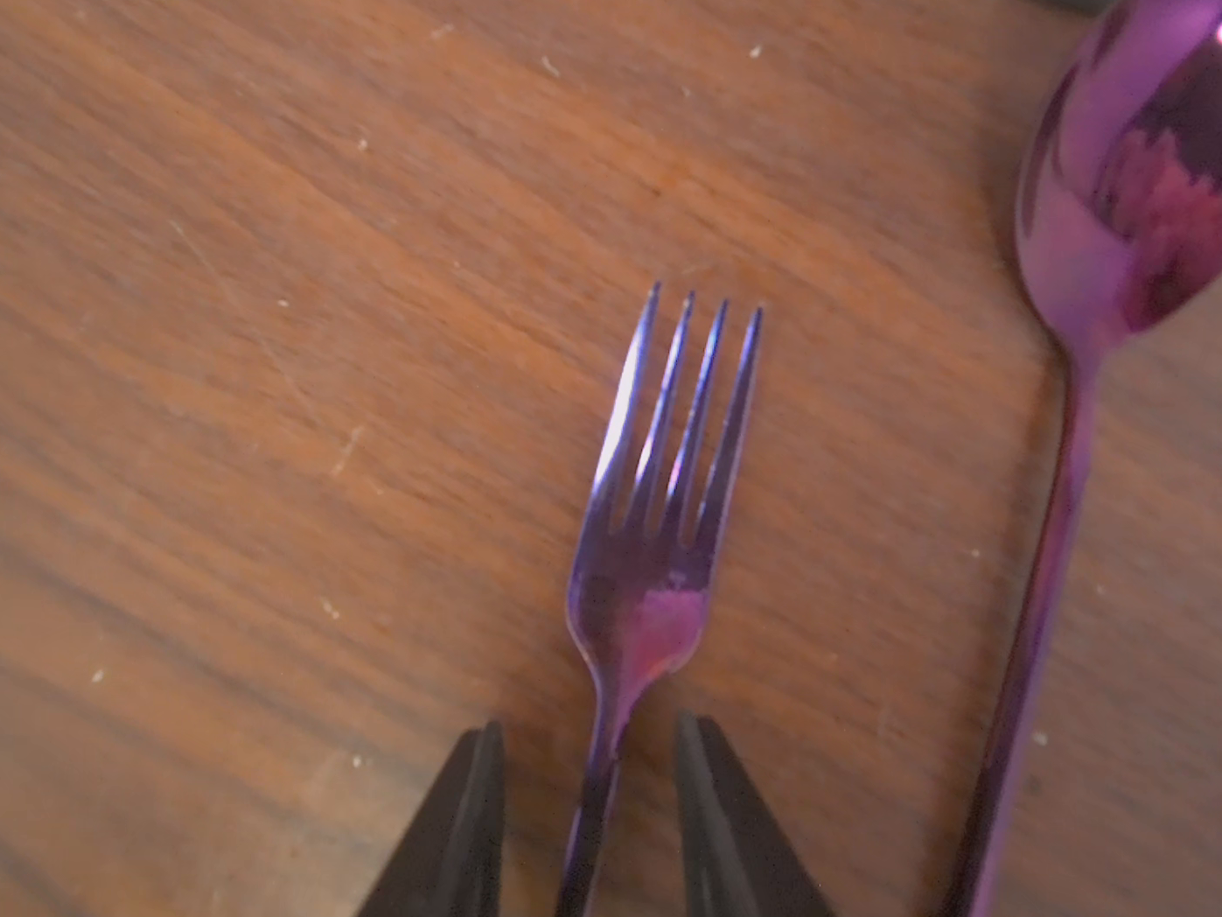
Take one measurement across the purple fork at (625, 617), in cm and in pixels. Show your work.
Physical size ~ 2.2 cm
Opposite edges: (568, 606), (701, 633)
Size in the image = sqrt((701 - 568)**2 + (633 - 606)**2) = 136 px
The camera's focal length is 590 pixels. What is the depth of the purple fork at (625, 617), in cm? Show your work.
Distance from the camera = focal length * physical size / size in the image = 590 * 2.2 / 136 = 9.5 cm
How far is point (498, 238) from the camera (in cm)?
10.8
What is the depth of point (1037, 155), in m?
0.096
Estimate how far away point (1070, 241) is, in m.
0.094
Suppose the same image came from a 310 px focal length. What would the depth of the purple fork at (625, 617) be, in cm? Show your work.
Distance from the camera = focal length * physical size / size in the image = 310 * 2.2 / 136 = 5.0 cm
